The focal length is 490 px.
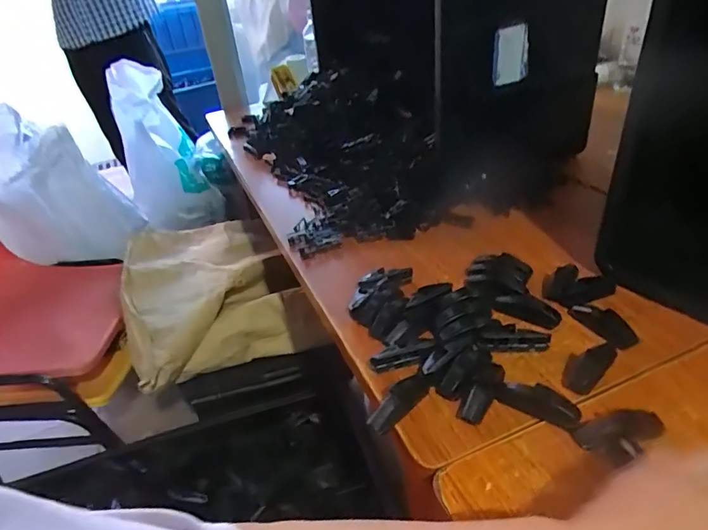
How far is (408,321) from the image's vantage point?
0.54 metres

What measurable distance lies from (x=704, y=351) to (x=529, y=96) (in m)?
0.48

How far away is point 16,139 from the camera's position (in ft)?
3.56

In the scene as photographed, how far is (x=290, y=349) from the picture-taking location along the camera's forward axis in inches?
37.82

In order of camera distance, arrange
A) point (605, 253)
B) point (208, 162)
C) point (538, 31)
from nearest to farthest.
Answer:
point (605, 253), point (538, 31), point (208, 162)

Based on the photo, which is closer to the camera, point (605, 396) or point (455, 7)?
point (605, 396)

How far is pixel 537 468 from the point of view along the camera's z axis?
398 mm

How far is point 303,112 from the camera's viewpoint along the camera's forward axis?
3.345 feet

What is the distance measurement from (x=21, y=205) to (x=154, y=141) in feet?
1.33

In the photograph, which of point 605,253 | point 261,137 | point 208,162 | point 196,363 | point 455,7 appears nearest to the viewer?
point 605,253

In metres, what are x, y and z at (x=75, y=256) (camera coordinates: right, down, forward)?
(-0.625, -0.019, 1.088)

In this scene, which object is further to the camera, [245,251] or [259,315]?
[245,251]

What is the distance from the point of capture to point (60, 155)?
1.03 metres

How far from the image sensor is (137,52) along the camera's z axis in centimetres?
142.7

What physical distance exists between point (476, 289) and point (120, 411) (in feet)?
3.35

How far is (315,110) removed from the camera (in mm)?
1018

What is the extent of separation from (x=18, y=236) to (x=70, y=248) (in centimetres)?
9.9

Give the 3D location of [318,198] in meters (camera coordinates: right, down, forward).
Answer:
(-0.062, -0.115, 0.846)

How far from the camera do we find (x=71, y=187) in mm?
1045

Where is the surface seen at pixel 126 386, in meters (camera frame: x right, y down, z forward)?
(-0.554, 0.297, 1.185)

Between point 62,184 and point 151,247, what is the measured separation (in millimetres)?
221

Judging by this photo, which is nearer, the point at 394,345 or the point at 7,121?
the point at 394,345

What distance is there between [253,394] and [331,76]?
698 millimetres
